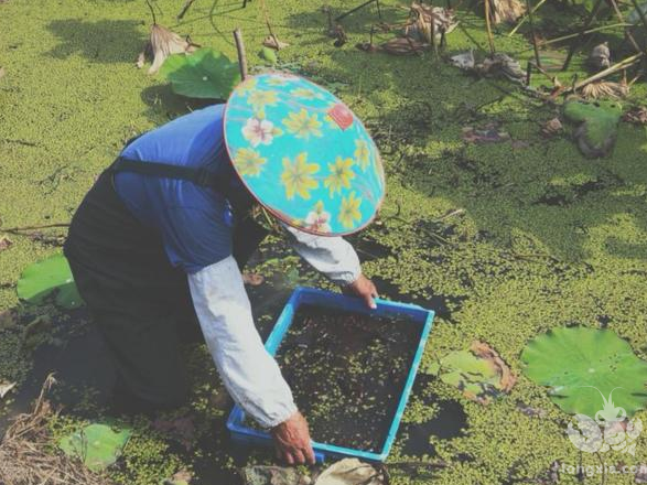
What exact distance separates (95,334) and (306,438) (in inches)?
31.6

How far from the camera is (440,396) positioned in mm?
2132

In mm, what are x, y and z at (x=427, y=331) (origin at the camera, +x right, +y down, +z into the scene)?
(273, 234, 2208)

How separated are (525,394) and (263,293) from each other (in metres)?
0.81

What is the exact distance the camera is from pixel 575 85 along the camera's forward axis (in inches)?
125

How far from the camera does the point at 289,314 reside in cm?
231

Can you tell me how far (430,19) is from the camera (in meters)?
3.49

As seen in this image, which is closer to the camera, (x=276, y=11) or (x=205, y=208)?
(x=205, y=208)

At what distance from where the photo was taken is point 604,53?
331 centimetres

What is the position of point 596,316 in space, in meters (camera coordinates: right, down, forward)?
(0.76, 0.21, 2.33)

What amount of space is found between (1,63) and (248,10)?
44.1 inches

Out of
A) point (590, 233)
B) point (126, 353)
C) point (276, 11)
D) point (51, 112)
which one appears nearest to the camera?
point (126, 353)

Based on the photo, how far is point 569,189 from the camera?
2.79 meters

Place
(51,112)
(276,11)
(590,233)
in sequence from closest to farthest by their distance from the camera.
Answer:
(590,233) < (51,112) < (276,11)

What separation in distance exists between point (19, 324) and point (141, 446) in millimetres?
603

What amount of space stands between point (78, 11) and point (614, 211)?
8.54ft

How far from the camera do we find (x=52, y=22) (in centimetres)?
384

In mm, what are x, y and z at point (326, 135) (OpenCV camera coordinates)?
(6, -203, 1582)

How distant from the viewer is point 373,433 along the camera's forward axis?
204cm

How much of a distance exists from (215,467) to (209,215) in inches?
26.8

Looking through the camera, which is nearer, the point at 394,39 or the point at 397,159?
the point at 397,159

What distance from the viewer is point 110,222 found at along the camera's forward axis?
193cm

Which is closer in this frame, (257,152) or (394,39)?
(257,152)
